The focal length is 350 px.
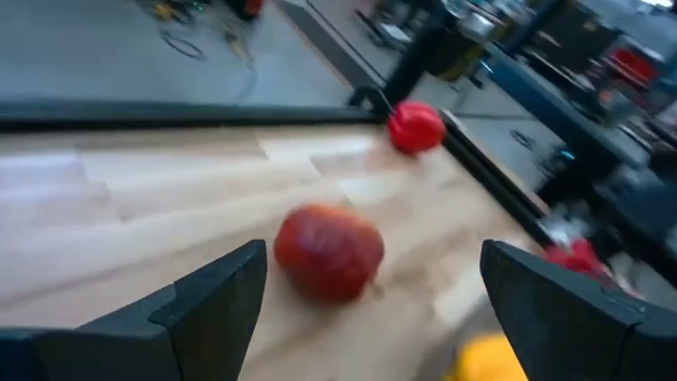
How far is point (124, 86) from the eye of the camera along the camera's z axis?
1.596 m

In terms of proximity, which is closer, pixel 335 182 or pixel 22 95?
pixel 335 182

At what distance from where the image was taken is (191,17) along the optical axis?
2349 millimetres

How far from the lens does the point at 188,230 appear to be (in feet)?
0.940

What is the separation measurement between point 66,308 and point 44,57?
177.3cm

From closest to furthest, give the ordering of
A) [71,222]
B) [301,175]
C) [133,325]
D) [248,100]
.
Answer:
[133,325] < [71,222] < [301,175] < [248,100]

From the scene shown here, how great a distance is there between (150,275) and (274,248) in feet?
0.300

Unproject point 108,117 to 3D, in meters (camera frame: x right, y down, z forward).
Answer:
(-0.203, -0.065, 0.310)

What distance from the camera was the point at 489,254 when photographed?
0.100m

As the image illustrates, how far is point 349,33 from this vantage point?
3.865m

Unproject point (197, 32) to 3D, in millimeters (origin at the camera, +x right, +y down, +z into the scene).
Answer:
(-905, -1011, 2251)

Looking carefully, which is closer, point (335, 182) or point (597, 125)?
point (335, 182)

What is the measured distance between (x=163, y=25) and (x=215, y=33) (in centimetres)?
34.3

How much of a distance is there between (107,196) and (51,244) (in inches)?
2.07

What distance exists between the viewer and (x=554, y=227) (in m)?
0.603

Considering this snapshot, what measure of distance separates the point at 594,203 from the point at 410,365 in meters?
0.748

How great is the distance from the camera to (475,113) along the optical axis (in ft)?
12.914

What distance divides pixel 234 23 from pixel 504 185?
257.3 cm

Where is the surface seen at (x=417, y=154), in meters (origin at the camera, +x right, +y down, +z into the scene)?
(0.133, -0.060, 0.586)

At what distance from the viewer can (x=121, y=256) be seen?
9.74 inches

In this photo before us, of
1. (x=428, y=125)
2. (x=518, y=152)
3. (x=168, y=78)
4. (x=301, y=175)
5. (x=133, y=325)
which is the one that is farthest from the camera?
(x=518, y=152)

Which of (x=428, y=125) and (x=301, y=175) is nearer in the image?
(x=301, y=175)

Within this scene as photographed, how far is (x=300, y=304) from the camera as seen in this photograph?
0.288 m
